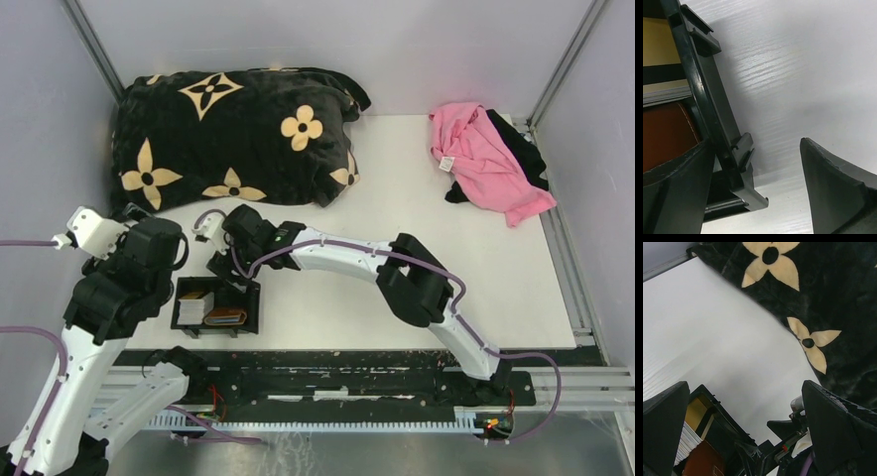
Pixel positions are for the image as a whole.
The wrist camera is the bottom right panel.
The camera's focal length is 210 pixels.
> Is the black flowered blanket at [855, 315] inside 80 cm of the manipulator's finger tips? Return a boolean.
True
